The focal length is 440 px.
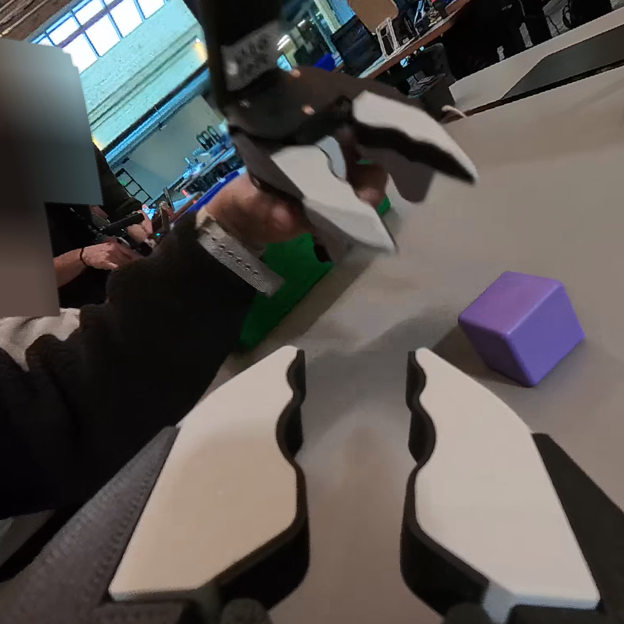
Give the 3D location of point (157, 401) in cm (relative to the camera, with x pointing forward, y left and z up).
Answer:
(41.1, 13.9, -8.8)

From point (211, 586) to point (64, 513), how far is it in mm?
453

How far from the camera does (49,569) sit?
6.5 centimetres

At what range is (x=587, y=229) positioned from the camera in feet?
0.954

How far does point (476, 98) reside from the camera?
0.713 meters

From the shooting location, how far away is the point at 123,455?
41.2 cm

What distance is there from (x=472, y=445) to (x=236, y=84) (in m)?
0.280

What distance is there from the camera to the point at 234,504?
7.4 cm

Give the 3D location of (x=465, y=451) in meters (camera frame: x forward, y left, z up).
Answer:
(0.083, -0.032, -0.029)

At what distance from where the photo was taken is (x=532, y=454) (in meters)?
0.081

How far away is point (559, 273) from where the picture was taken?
0.900ft

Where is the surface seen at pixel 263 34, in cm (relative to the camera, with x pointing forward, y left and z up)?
(28.3, 2.5, 15.4)

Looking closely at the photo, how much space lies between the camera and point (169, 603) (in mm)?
59

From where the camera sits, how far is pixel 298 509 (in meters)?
0.072
